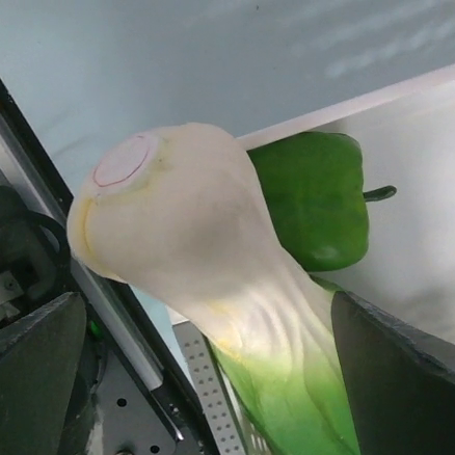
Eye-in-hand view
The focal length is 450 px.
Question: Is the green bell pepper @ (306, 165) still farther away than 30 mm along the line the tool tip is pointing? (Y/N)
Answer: Y.

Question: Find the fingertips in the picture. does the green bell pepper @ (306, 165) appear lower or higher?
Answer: Higher.

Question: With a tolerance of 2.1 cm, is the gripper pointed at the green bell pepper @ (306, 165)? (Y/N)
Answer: N.

